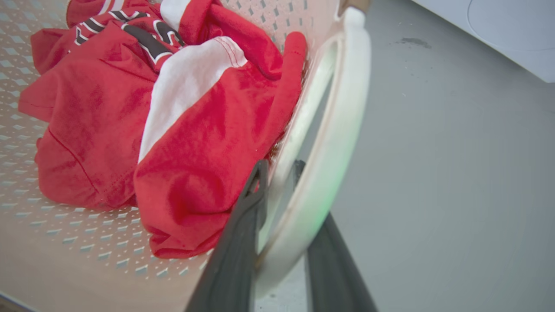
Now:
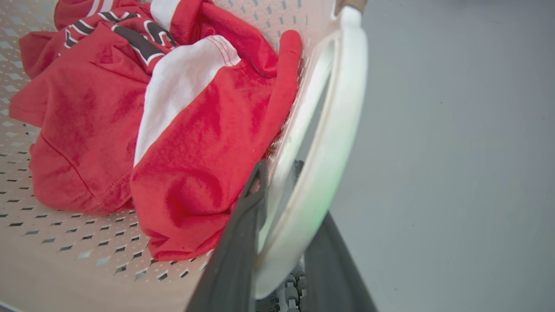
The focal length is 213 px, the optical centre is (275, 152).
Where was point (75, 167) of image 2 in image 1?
moved
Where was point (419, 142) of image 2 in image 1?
[478, 295]
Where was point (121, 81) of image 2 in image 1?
moved
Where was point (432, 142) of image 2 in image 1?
[498, 294]
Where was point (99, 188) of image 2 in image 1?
moved
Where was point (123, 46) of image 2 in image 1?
moved
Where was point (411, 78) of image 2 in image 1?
[476, 188]
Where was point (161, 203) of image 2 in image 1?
moved
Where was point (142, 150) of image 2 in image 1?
moved
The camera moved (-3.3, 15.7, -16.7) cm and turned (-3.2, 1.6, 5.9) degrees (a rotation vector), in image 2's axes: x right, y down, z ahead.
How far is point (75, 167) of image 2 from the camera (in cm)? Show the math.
Match in image 1: it moved, so can't triangulate
Depth by eye: about 15.7 cm
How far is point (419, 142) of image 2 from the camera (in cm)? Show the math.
Match in image 1: (478, 295)
Lens distortion: too large to triangulate
Depth by eye: about 42.8 cm
